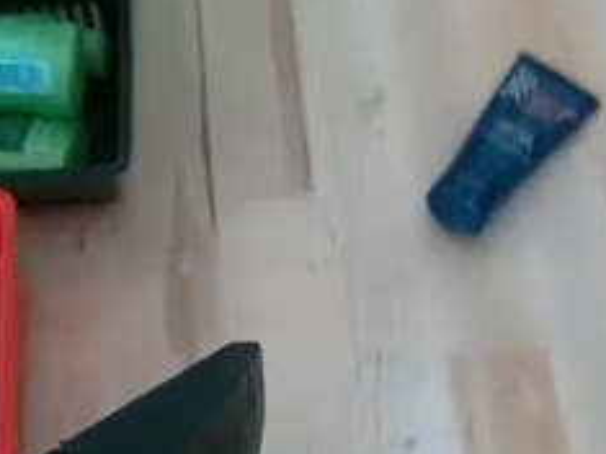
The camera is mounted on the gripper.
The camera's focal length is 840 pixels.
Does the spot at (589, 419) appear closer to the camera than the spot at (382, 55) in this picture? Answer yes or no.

Yes.

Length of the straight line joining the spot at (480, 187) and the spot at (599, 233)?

0.059 meters.

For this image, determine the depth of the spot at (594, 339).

0.336 meters.

